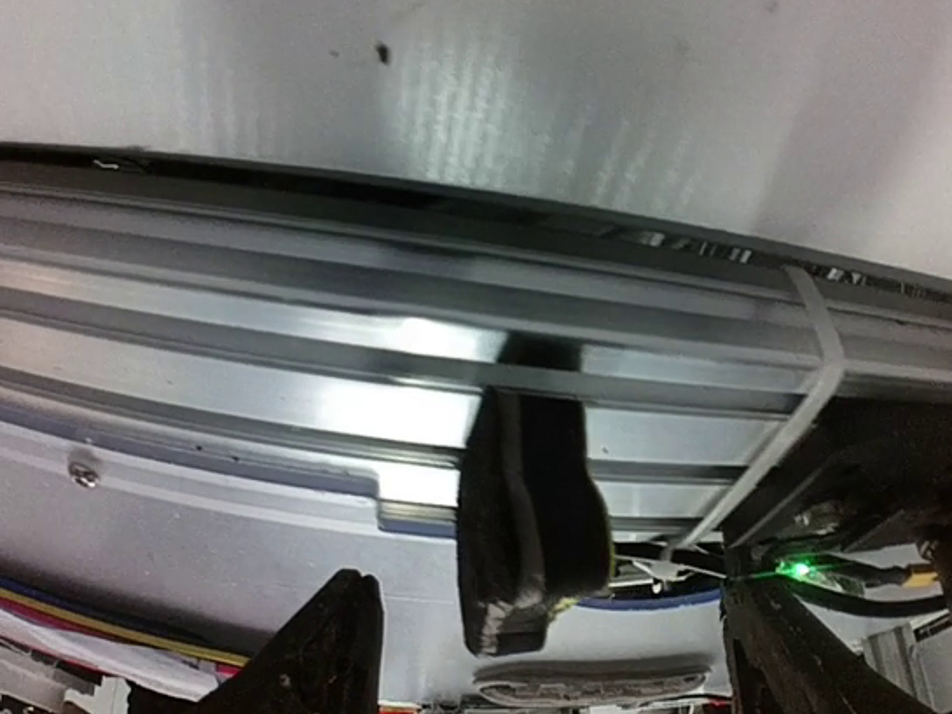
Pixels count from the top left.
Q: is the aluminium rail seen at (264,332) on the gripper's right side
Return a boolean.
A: False
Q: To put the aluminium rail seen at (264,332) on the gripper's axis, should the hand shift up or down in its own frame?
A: Up
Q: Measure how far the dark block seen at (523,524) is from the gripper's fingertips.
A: About 1.5 centimetres
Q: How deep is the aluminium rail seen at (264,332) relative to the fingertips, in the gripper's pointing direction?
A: About 2.6 centimetres
